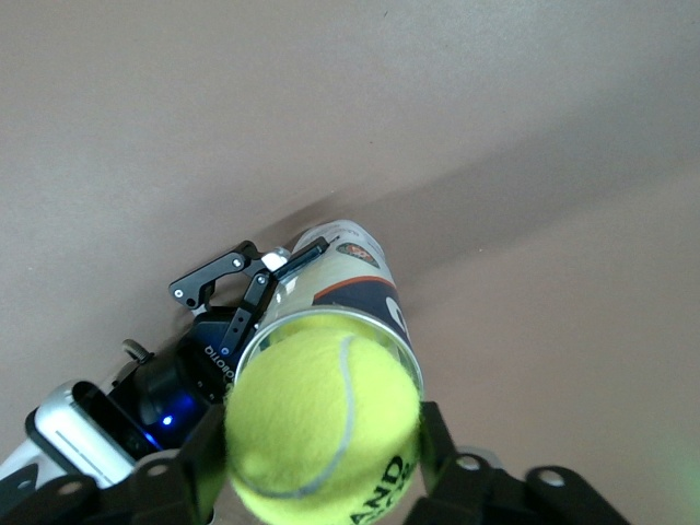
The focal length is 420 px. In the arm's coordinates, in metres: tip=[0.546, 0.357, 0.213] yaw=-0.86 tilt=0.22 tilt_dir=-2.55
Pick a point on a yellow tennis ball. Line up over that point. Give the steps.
Yellow tennis ball: at (324, 410)
Going straight down, the gripper lands at: (343, 250)
Error right in the image: about 0.003 m
Error up in the image: about 0.026 m (measured in the arm's xy plane; from this camera angle, the point appears below the landing spot)
Image right, in the arm's axes = (cos(yaw), sin(yaw)) = (cos(-0.86), sin(-0.86)) = (0.652, -0.758)
Image up, in the arm's axes = (-sin(yaw), cos(yaw)) = (0.758, 0.652)
Move = error right * image right + error up * image up = 0.003 * (0.652, -0.758) + 0.026 * (0.758, 0.652) = (0.022, 0.015) m
New position = tip + move = (0.546, 0.357) + (0.022, 0.015) = (0.568, 0.372) m
Distance to move = sqrt(0.022^2 + 0.015^2) = 0.027 m
Lined up before moving (within 0.02 m)? 0.027 >= 0.02, so no
